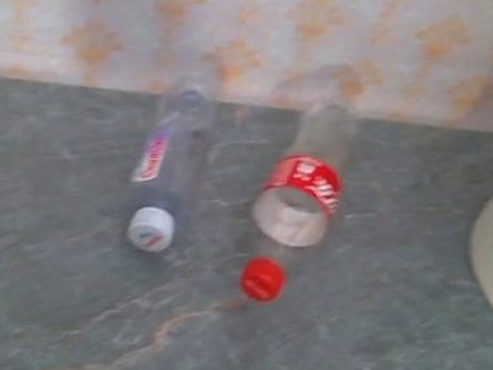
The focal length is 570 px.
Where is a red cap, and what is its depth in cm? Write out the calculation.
Pixel: (261, 278)
Edge pixels: (244, 270), (282, 289)
Size in pixels = sqrt((282 - 244)**2 + (289 - 270)**2) = 42 px
Actual size ~ 2.9 cm
Depth = focal length * actual size / size in pixels = 570 * 2.9 / 42 = 39.4 cm
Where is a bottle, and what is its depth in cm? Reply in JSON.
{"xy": [172, 163], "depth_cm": 44.3}
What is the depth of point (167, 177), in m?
0.432
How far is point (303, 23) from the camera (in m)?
0.564
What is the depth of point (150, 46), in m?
0.569
